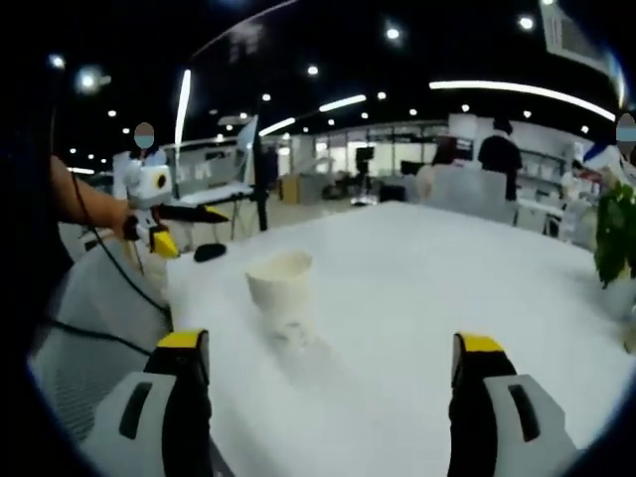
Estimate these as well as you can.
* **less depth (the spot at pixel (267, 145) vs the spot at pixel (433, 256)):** the spot at pixel (433, 256)
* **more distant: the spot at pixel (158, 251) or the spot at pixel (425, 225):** the spot at pixel (425, 225)
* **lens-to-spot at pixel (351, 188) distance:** 234.8 inches
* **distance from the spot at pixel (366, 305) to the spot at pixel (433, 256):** 10.5 inches
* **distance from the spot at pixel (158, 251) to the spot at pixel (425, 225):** 31.7 inches
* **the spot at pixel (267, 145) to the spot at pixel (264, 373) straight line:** 256.1 inches
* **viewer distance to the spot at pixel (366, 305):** 12.6 inches
